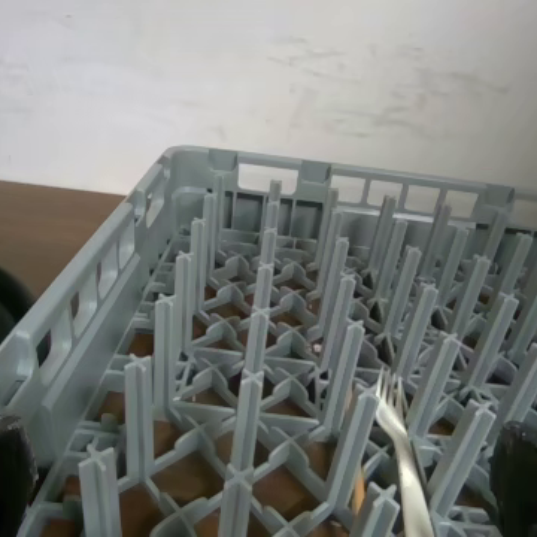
Which horizontal side of the fork at (x=390, y=390) does the robot's hand occupy in the photo? -> Left.
Looking at this image, if the gripper moves 10 cm forward, will the fingertips travel beyond the fork at (x=390, y=390)? (yes/no) -> No.
